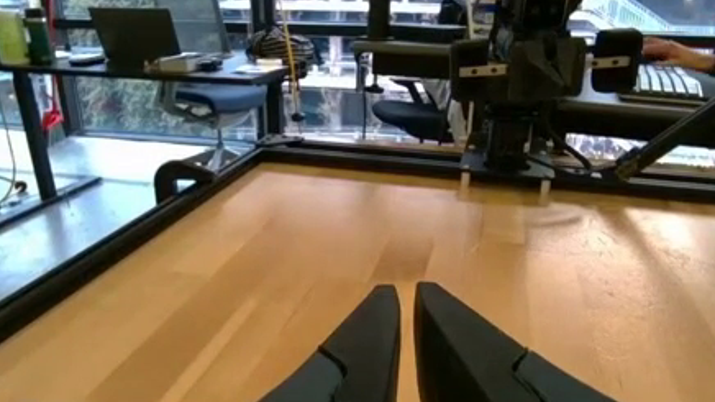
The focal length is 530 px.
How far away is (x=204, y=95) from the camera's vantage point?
2.619 metres

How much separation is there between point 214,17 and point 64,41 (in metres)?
1.536

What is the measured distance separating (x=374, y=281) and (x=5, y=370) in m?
0.289

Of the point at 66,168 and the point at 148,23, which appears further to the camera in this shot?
the point at 66,168

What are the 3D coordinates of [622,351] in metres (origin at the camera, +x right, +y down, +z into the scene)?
(0.198, 0.113, 0.391)

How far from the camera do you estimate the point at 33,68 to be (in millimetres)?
2255

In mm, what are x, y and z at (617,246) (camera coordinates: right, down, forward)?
(278, 49, 563)

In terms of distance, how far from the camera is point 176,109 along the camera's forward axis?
281.3cm

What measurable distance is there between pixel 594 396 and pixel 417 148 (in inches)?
31.32

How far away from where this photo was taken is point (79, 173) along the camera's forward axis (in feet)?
10.901

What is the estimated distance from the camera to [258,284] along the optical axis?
476 millimetres

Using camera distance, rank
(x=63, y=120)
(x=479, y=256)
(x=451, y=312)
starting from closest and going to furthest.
1. (x=451, y=312)
2. (x=479, y=256)
3. (x=63, y=120)

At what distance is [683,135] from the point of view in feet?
2.275

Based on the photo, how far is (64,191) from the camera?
3.094 metres

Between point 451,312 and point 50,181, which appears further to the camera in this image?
point 50,181

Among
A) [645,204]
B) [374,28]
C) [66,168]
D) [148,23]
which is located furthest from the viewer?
[66,168]

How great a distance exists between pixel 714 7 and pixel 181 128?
10.779 ft

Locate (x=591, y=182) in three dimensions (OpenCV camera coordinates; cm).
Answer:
(32.1, -2.4, 72.7)

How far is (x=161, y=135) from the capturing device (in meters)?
3.695

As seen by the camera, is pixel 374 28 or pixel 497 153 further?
pixel 374 28

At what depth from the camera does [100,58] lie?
7.962 ft

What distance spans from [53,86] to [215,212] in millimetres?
3674

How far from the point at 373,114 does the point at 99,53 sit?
1.339 m
